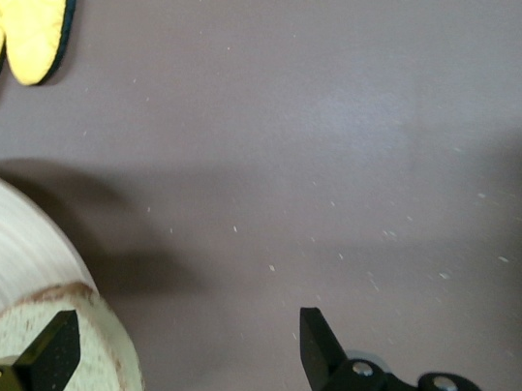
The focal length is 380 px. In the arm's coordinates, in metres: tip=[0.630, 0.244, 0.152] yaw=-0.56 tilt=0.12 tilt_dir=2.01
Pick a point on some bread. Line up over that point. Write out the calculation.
Bread: at (106, 381)
Where the gripper would land: (218, 241)
Error right in the image ≈ -0.050 m
Error up in the image ≈ -0.050 m
Image right, in the arm's axes = (cos(yaw), sin(yaw)) = (cos(-0.56), sin(-0.56)) = (0.847, -0.531)
Image up, in the arm's axes = (-sin(yaw), cos(yaw)) = (0.531, 0.847)
Move = error right * image right + error up * image up = -0.050 * (0.847, -0.531) + (-0.050) * (0.531, 0.847) = (-0.069, -0.016) m
Target = tip + move = (0.630, 0.244) + (-0.069, -0.016) = (0.561, 0.228) m
Distance to move = sqrt((-0.069)^2 + (-0.016)^2) = 0.071 m
Lined up to begin with (within 0.02 m)? 0.071 >= 0.02, so no
